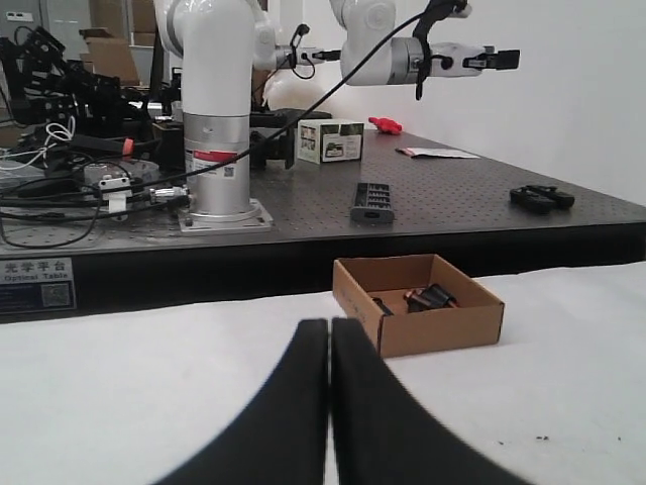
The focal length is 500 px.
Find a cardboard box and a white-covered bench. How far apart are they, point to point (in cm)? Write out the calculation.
Cardboard box: at (445, 328), depth: about 53.6 cm
White-covered bench: at (121, 384), depth: about 46.2 cm
Gap in the image plane: about 31.8 cm
Depth gap = 53.6 - 46.2 = 7.4 cm
Straight-line distance = sqrt(gap in the image plane^2 + depth gap^2) = sqrt(31.8^2 + 7.4^2) = 32.6 cm
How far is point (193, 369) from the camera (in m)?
0.488
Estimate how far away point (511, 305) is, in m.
0.659
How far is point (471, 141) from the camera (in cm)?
151.1
